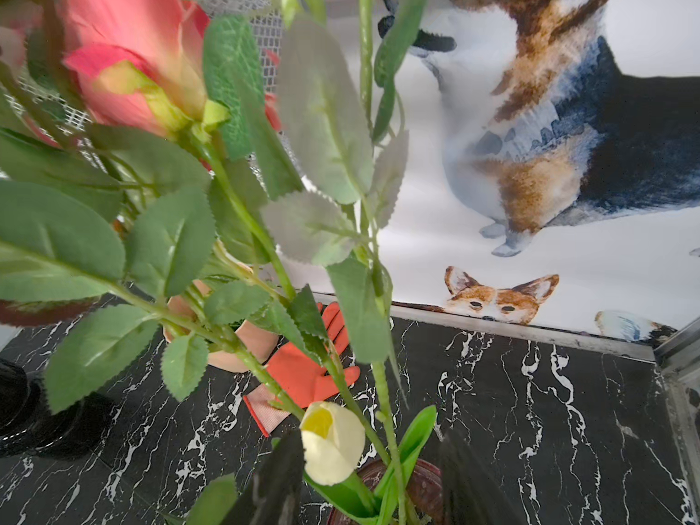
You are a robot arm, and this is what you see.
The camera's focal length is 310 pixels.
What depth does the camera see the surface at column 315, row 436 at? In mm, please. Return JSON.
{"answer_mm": 135}
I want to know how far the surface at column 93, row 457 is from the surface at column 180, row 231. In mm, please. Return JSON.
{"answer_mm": 551}
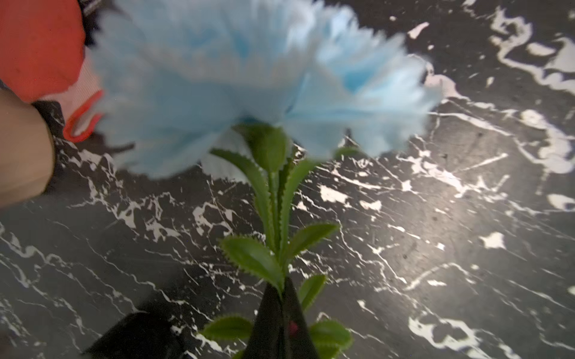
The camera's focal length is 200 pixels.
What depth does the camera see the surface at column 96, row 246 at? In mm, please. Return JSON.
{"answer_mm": 215}
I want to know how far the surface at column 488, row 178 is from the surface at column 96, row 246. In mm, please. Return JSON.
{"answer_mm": 346}
